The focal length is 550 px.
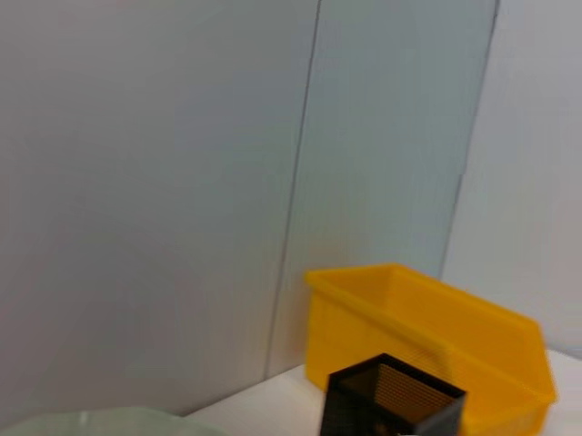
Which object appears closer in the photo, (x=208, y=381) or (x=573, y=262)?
(x=208, y=381)

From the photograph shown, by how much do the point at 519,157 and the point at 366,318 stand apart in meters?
0.428

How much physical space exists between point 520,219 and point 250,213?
1.552 ft

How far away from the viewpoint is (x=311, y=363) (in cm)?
58.9

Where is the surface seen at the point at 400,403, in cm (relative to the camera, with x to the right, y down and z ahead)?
(8.8, 14.0, 42.6)

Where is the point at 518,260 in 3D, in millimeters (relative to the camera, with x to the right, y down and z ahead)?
(340, 58, 812)

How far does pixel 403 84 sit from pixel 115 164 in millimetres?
387

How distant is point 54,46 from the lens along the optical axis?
347 millimetres

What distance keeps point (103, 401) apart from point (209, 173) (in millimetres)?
200

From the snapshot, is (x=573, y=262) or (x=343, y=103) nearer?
(x=343, y=103)

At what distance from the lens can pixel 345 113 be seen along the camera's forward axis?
1.915 ft

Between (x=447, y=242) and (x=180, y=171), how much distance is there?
55.7cm

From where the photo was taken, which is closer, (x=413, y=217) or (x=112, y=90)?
(x=112, y=90)

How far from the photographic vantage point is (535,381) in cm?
52.2

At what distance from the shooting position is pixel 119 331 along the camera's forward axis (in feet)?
1.429

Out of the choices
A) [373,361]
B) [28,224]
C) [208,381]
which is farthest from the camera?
[208,381]

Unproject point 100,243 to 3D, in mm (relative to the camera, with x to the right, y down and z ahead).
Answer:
(-134, 17, 404)

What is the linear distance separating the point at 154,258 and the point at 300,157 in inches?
7.21

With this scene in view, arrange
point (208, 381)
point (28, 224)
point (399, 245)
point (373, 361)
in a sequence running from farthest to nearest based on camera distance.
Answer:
point (399, 245) → point (208, 381) → point (373, 361) → point (28, 224)

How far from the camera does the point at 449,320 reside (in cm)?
58.8

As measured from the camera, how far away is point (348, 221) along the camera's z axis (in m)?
0.638

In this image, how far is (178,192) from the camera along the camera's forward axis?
44.4 centimetres

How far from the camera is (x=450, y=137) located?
0.788 metres
